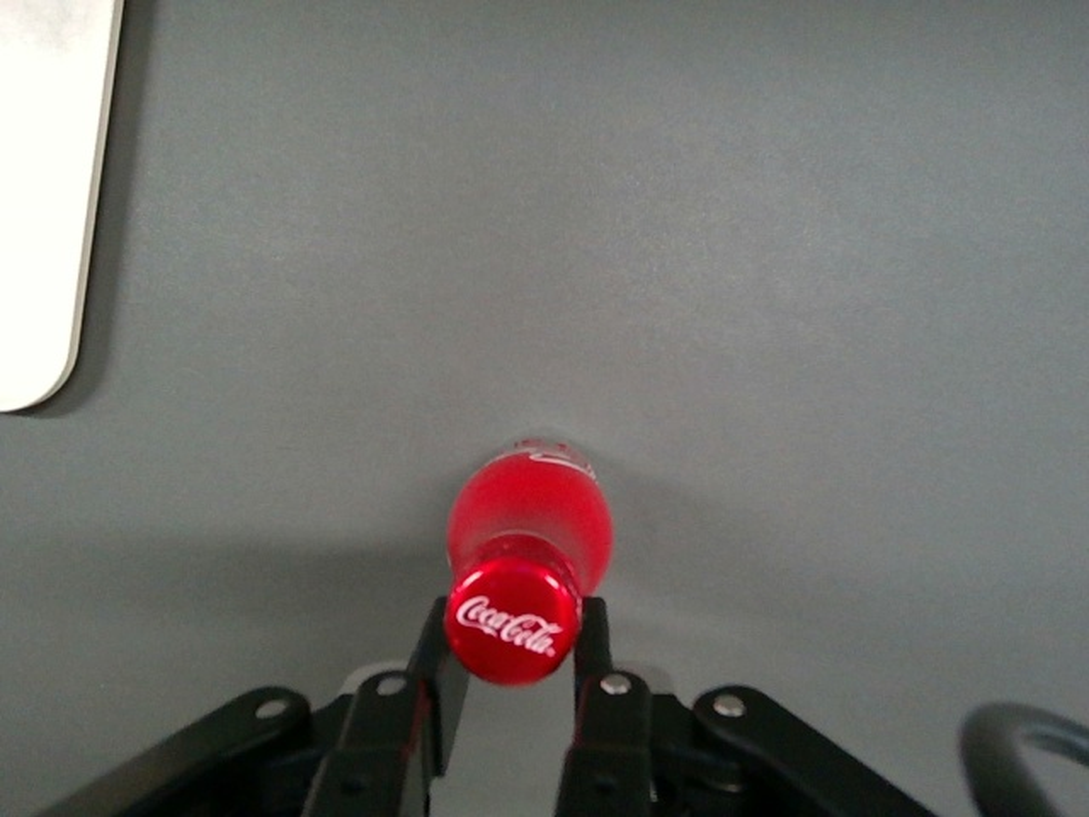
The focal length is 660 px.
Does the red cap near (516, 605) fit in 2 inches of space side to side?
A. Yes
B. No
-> A
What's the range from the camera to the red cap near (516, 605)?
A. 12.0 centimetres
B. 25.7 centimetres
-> A
